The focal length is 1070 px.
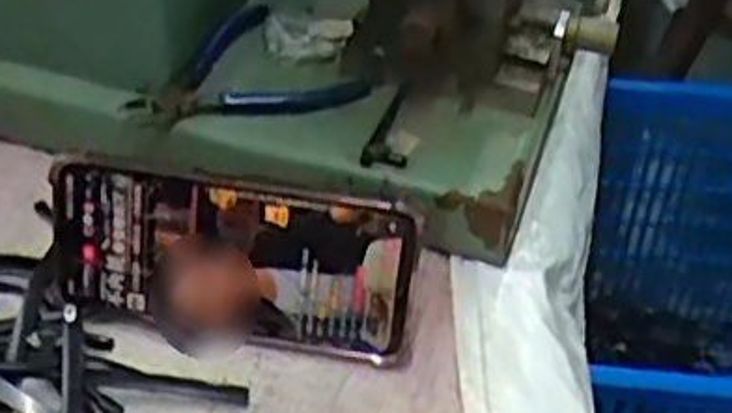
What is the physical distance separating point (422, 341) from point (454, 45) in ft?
0.50

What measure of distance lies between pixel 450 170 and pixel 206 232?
0.434ft

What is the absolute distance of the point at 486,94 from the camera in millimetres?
564

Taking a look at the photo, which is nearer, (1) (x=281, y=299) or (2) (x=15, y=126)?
(1) (x=281, y=299)

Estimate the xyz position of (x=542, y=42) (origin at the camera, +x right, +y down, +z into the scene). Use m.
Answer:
(0.096, -0.090, 0.578)

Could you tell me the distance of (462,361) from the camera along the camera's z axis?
0.49 meters

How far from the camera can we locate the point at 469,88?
560 mm

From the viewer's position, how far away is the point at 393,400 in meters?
0.48

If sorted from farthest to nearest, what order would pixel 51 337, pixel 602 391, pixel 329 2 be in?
pixel 602 391 > pixel 329 2 > pixel 51 337

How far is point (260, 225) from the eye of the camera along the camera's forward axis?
0.47 meters

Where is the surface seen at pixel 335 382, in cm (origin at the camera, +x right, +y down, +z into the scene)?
(-1.4, 7.9, 48.4)

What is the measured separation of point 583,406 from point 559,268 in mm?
91

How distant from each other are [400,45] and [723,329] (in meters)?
1.21

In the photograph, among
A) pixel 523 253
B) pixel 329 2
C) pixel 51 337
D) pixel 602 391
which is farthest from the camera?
pixel 602 391

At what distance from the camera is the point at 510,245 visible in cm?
53.7

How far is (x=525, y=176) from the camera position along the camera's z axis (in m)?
0.54

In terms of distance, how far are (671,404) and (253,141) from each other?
555 millimetres

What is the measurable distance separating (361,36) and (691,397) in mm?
506

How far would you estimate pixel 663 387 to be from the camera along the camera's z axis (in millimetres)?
922

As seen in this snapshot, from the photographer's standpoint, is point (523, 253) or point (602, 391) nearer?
point (523, 253)

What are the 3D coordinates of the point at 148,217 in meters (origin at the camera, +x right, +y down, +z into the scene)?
(-0.097, 0.005, 0.480)

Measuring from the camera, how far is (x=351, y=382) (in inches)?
19.08

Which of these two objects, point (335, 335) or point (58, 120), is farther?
point (58, 120)
